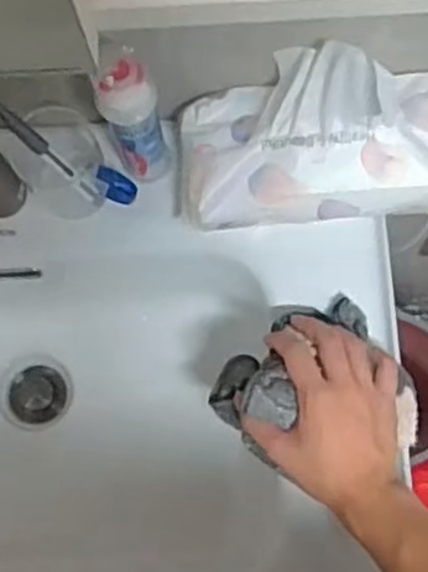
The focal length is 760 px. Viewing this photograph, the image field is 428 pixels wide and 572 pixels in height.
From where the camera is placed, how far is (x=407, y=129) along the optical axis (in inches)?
23.92

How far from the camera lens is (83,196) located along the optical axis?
690 mm

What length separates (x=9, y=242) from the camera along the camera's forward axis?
69.4 centimetres

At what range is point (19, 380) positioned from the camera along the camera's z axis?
30.67 inches

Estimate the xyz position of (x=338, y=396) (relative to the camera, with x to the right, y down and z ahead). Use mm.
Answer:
(92, 82, 561)

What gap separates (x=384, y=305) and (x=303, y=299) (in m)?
0.07

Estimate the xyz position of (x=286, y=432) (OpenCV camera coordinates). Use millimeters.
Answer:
(56, 113, 581)

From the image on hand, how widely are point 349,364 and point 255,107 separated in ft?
0.75

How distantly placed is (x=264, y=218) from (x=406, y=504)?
27.4 centimetres

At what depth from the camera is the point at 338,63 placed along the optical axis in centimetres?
56.2

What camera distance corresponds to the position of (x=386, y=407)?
58.4 cm

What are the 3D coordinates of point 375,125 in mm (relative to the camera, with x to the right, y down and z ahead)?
(126, -124, 595)

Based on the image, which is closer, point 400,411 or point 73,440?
point 400,411

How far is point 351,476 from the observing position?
551 mm

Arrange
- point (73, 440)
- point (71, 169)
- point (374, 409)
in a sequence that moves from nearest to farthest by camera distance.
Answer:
point (374, 409) → point (71, 169) → point (73, 440)

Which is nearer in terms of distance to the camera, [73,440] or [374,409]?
[374,409]

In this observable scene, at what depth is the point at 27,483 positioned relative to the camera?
775 mm

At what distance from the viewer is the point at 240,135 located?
62.5 cm

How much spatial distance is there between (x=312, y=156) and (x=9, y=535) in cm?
48.1

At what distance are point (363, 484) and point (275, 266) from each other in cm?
21.2

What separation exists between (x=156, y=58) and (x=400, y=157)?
0.799ft

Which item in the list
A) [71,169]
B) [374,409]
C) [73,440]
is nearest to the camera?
[374,409]
